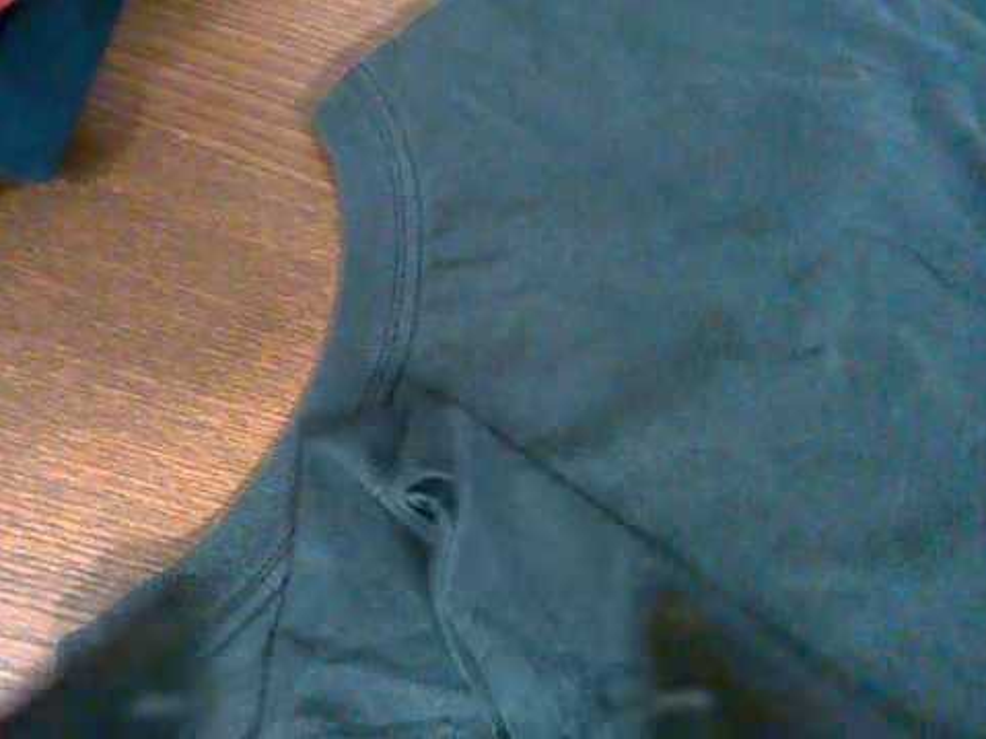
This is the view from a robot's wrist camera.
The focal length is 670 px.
Q1. Along the gripper's pointing direction, how far is the fingertip plane from the collar at column 383, row 266, in centimeters? Format: JSON
A1. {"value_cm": 13.2}

Q2. How far vertically does the collar at column 383, row 266 sit from the gripper's forward line, in the gripper's own frame, in centimeters? Format: JSON Count up as positive.
A2. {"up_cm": 0.9}

Q3. Could you tell me how far to the left or right the collar at column 383, row 266 is from the fingers, in centimeters? Format: JSON Use signs: + is left.
A3. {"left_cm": 1.3}

